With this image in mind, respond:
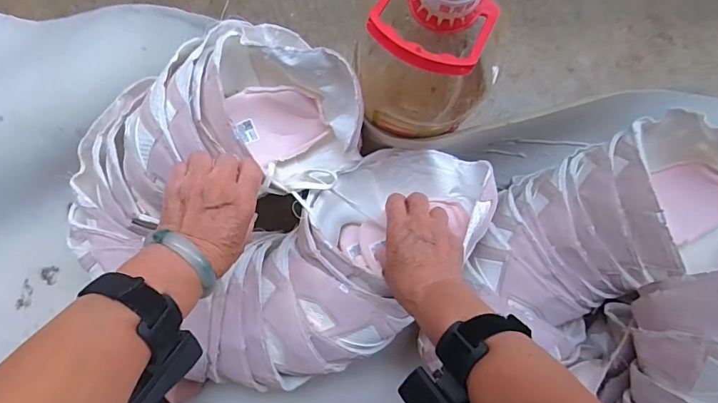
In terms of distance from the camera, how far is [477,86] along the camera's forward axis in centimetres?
43.1

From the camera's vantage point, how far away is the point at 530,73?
0.716 meters

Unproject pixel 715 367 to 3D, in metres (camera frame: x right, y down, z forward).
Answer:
(0.285, 0.134, 0.382)

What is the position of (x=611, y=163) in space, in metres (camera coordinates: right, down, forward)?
(0.272, -0.041, 0.515)

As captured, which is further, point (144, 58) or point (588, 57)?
point (588, 57)

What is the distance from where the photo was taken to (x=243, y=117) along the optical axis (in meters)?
0.496

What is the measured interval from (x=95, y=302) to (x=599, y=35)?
0.768m

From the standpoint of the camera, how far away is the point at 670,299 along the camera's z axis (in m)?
0.421

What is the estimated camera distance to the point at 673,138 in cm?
52.6

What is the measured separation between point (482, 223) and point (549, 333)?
151 millimetres

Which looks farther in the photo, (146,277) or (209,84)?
(209,84)

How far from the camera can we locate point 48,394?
221mm

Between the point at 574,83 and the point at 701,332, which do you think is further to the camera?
the point at 574,83

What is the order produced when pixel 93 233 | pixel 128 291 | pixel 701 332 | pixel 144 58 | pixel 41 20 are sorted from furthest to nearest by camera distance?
pixel 41 20 → pixel 144 58 → pixel 93 233 → pixel 701 332 → pixel 128 291

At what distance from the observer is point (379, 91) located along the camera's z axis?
1.444 feet

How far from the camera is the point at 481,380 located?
0.990ft

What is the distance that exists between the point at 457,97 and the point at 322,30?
35.9cm

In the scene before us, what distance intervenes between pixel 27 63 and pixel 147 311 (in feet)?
1.659

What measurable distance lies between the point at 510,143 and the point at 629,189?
16.8 cm

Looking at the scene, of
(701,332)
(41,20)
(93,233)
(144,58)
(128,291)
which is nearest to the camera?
(128,291)

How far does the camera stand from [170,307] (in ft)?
0.998

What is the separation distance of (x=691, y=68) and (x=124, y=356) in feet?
2.780

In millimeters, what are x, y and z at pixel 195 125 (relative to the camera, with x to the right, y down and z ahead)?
(-159, -73, 433)
